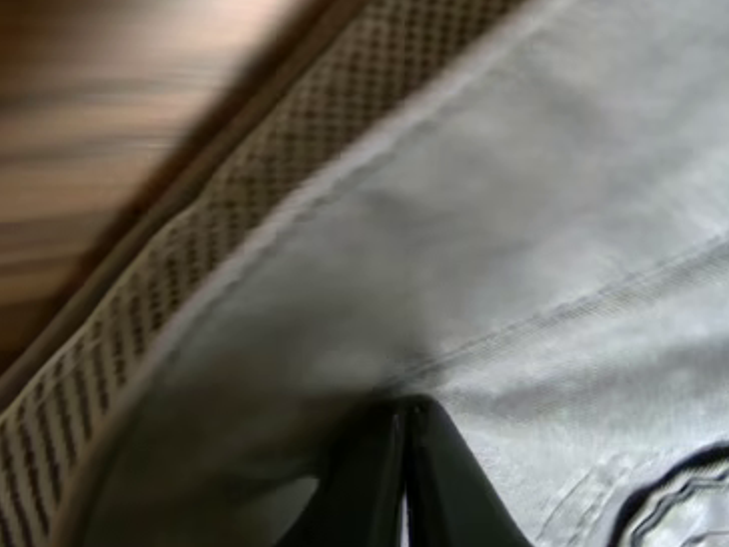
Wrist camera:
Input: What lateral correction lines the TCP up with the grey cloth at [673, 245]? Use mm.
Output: 46mm right to line up with the grey cloth at [673, 245].
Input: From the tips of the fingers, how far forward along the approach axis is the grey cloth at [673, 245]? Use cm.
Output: Estimated 2.5cm.
